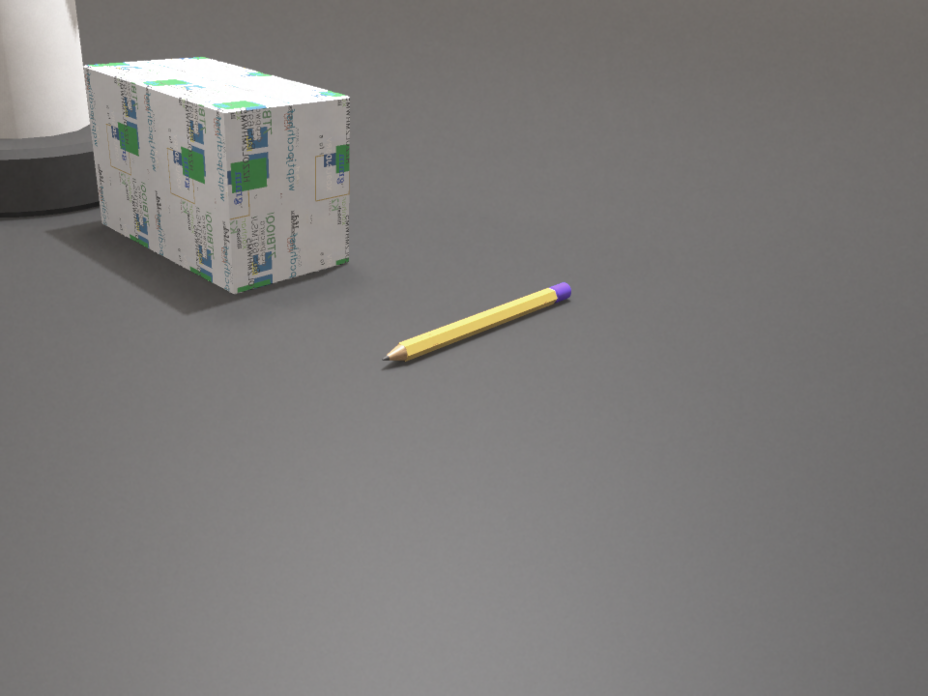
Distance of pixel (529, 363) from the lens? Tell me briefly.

Around 13.6 in.

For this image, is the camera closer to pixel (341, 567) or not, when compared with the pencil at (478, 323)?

Yes.

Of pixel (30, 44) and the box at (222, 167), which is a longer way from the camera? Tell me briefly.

Pixel (30, 44), by depth.

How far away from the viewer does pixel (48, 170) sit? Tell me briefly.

I'd say 17.8 in.

